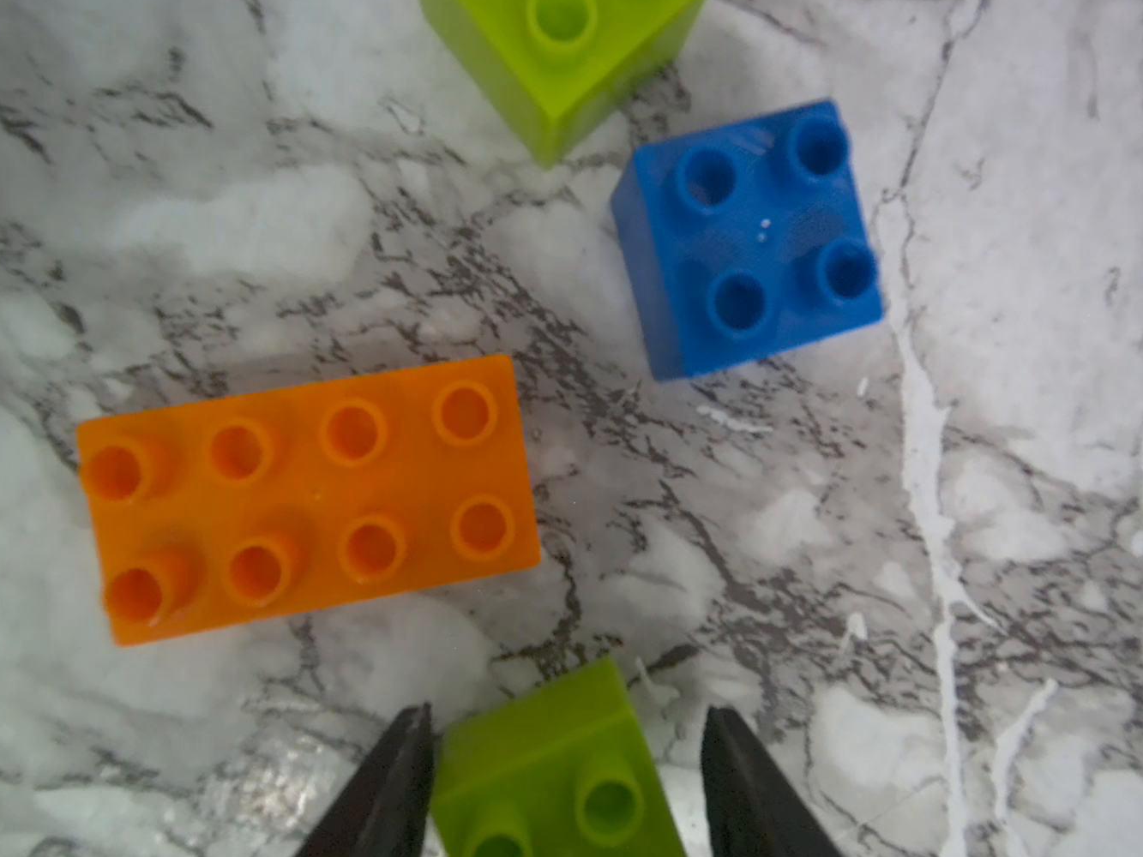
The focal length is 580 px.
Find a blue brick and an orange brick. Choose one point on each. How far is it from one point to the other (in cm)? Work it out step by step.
Blue brick: pixel (732, 205), depth ≈ 7.4 cm
Orange brick: pixel (280, 501), depth ≈ 7.7 cm
Offset in the image plane ≈ 7.0 cm
Depth offset = 7.7 − 7.4 = 0.3 cm
Straight-line distance = √(offset in the image plane² + depth offset²) = √(7.0² + 0.3²) = 7.0 cm
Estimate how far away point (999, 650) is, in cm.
10.2
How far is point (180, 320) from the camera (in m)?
0.086
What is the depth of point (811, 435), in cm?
9.7
